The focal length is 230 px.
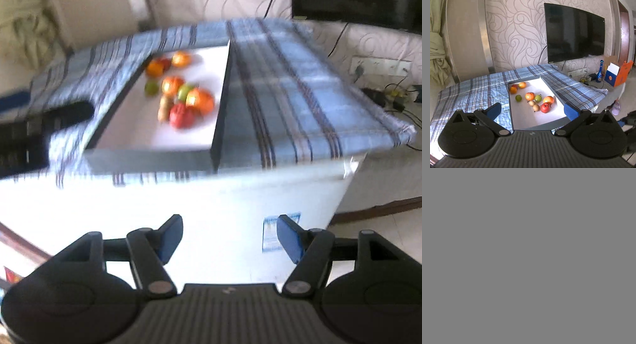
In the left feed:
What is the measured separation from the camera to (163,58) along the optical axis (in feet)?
1.456

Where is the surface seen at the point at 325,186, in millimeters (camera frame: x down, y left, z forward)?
(21, -165, 313)

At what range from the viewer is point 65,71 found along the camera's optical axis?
1.963 feet

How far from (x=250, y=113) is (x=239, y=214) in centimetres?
15.0

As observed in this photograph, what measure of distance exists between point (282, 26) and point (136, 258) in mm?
651

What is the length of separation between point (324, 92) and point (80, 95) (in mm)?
522

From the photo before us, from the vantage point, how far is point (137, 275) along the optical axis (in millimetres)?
66

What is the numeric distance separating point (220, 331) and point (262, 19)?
0.709 metres

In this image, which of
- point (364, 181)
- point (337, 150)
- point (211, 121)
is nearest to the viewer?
point (337, 150)

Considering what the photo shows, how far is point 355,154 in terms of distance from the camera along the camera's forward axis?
0.254 m

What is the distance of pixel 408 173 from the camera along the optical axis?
723 millimetres

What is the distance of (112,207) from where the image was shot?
331mm

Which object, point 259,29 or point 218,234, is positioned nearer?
point 218,234

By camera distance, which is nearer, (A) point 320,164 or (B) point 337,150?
(B) point 337,150

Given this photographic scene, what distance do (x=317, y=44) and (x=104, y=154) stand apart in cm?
56.6

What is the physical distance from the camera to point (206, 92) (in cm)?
30.4

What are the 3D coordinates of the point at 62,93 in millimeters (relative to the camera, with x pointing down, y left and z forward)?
(-201, 404, 517)

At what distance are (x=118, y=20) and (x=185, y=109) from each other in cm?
61.8

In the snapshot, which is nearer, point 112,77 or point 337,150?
point 337,150

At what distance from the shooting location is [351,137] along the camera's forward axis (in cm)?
25.6

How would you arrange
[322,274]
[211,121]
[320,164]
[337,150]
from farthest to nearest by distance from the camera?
[211,121]
[320,164]
[337,150]
[322,274]

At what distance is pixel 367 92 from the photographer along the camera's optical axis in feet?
2.730

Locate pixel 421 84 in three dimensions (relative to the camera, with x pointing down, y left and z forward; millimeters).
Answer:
(-426, -1043, 754)
